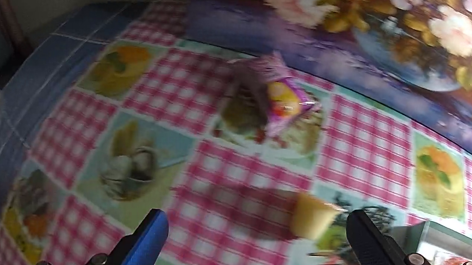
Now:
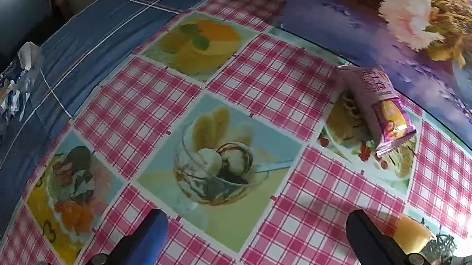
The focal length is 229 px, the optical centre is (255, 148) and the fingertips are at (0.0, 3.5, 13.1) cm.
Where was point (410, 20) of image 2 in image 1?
[297, 0]
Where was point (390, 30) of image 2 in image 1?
[280, 15]
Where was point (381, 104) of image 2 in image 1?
[266, 87]
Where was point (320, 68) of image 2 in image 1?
[219, 67]
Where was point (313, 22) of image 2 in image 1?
[211, 27]
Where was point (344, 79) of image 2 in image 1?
[236, 72]
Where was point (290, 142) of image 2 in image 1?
[186, 139]
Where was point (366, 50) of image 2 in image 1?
[261, 41]
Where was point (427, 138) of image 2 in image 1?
[339, 111]
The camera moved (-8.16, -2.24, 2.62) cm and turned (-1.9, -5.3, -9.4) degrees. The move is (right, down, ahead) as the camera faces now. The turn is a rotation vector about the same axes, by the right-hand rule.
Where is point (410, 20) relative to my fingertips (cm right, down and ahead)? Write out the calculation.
In image 1: (297, 0)
Lens distortion: too large to triangulate
Estimated depth ≈ 19.1 cm
Right of the camera ≈ 18.1 cm
Down from the camera ≈ -14.9 cm
Offset = (right, down, depth) - fingertips = (18.1, -14.9, 19.1) - (0.0, 3.5, 13.1) = (18.1, -18.4, 6.0) cm
Between the fingers? no
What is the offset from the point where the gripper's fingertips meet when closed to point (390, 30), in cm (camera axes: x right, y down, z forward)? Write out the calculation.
In image 1: (280, 15)
Lens distortion: too large to triangulate
Estimated depth ≈ 21.3 cm
Right of the camera ≈ 16.2 cm
Down from the camera ≈ -14.2 cm
Offset = (right, down, depth) - fingertips = (16.2, -14.2, 21.3) - (0.0, 3.5, 13.1) = (16.2, -17.7, 8.2) cm
Between the fingers? no
